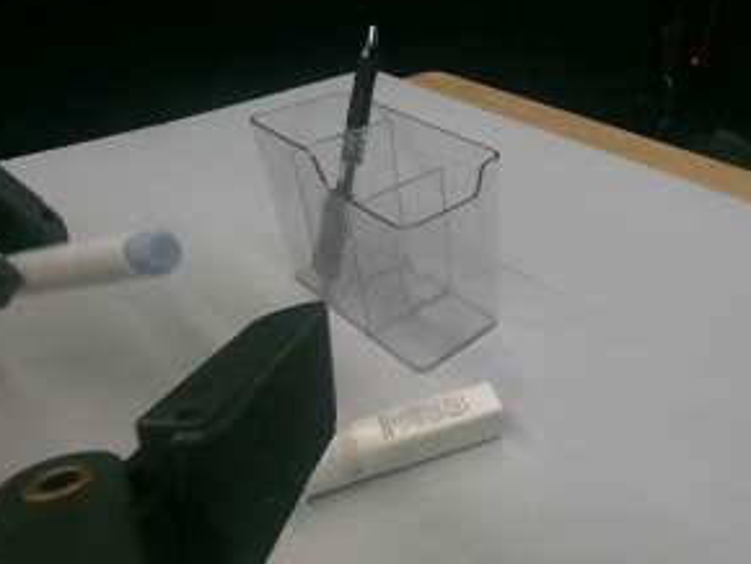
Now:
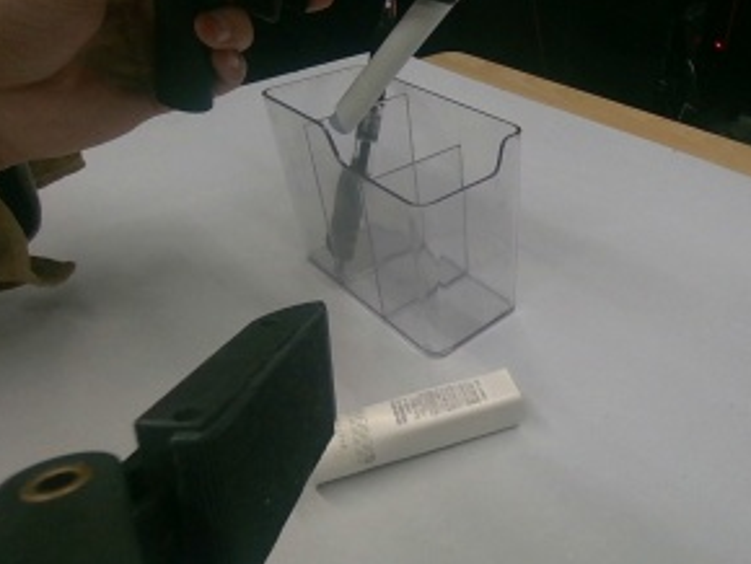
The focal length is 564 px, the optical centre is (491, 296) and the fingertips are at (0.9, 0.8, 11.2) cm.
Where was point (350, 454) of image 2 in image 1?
[339, 467]
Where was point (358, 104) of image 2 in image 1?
[343, 130]
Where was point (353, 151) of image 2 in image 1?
[338, 175]
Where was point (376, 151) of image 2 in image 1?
[361, 175]
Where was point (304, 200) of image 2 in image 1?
[291, 222]
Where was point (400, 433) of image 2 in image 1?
[386, 446]
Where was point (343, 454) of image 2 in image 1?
[331, 467]
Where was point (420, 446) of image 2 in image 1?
[406, 458]
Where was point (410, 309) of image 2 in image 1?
[395, 325]
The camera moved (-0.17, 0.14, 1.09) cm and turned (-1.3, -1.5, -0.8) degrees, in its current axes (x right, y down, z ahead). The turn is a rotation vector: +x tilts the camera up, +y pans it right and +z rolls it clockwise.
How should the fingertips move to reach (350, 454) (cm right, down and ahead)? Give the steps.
Same point in image 1: (339, 467)
Lens distortion: small
Without the rotation = (339, 467) rotated by (1.3, 1.5, 0.8) degrees = (353, 450)
Disparity in y = 450 − 454 = -4 px, too small to triangulate
Depth ≈ 21.3 cm
Right of the camera = (x − centre x) × depth / focal length = (350 − 491) × 21.3 / 564 = -5.3 cm
Down from the camera = (y − centre y) × depth / focal length = (454 − 296) × 21.3 / 564 = 6.0 cm
From the fingertips = (right, down, depth) − fingertips = (-5.3, 6.0, 21.3) − (0.9, 0.8, 11.2) = (-6.2, 5.2, 10.1) cm
Between the fingers? no
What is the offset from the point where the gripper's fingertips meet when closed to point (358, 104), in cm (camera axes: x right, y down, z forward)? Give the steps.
Same point in image 1: (343, 130)
Lens distortion: small
Without the rotation = (343, 130) rotated by (1.3, 1.5, 0.8) degrees = (360, 115)
Disparity in y = 115 − 104 = 11 px
Pixels from centre = 115 − 296 = -181 px
Depth = (focal length × move down − pixels from centre × move ahead) / disparity = (564 × 0.14 − (-181) × 1.09) / 11 = (78.96 − (-197.29)) / 11 = 276.25 / 11 = 25.1 cm
Right of the camera = (x − centre x) × depth / focal length = (358 − 491) × 25.1 / 564 = -5.9 cm
Down from the camera = (y − centre y) × depth / focal length = (104 − 296) × 25.1 / 564 = -8.5 cm
From the fingertips = (right, down, depth) − fingertips = (-5.9, -8.5, 25.1) − (0.9, 0.8, 11.2) = (-6.8, -9.3, 13.9) cm
Between the fingers? no
